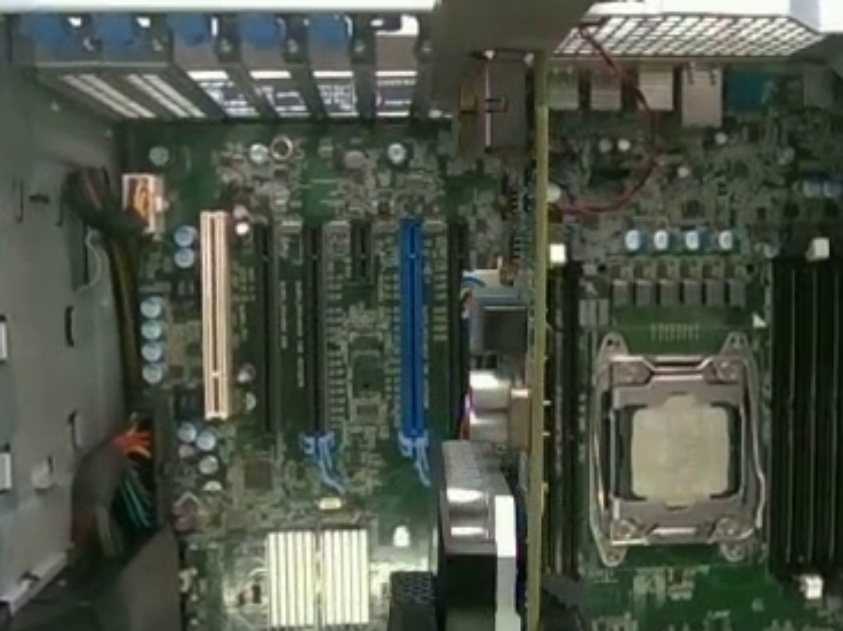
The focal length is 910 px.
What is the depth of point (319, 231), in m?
0.385
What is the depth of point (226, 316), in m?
0.379
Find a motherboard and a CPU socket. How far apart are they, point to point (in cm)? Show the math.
Motherboard: at (328, 261), depth ~ 38.7 cm
CPU socket: at (676, 420), depth ~ 39.2 cm
Difference in the image plane ~ 16.4 cm
Depth difference = 39.2 - 38.7 = 0.5 cm
Straight-line distance = sqrt(difference in the image plane**2 + depth difference**2) = sqrt(16.4**2 + 0.5**2) = 16.4 cm
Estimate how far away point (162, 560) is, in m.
0.346
